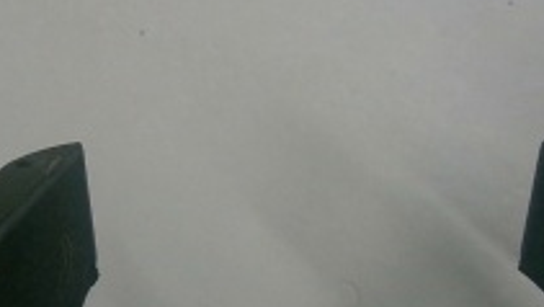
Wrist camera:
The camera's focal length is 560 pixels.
closer to camera: pixel (x=29, y=14) or pixel (x=99, y=285)? Tell me briefly. -> Should be pixel (x=99, y=285).
In this photo, does pixel (x=45, y=287) lie less than 20 cm from the point the shot was taken from? Write 1 for yes and 0 for no. -> 1
pixel (x=86, y=27) or pixel (x=204, y=140) nearer to camera
Tell me briefly. -> Pixel (x=204, y=140), it seems.
